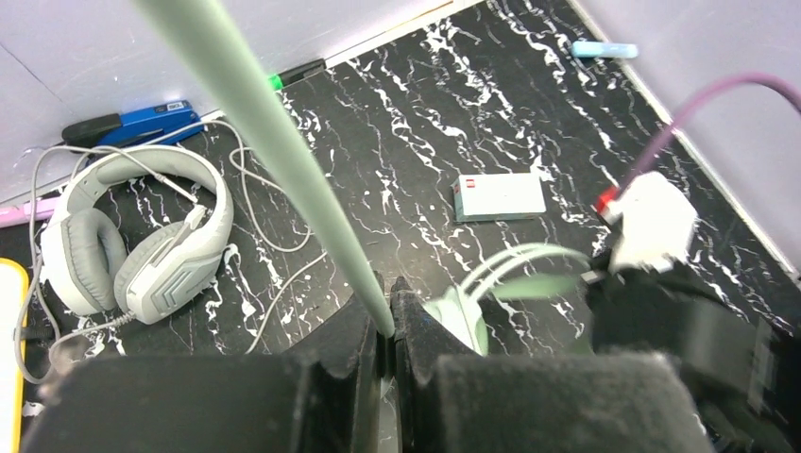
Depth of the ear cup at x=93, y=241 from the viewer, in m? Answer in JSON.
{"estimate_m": 0.414}
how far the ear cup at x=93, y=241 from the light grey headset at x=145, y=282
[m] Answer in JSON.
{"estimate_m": 0.077}
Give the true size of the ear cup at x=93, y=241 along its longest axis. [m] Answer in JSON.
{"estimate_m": 0.105}
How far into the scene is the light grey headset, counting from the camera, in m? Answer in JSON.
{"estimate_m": 0.400}
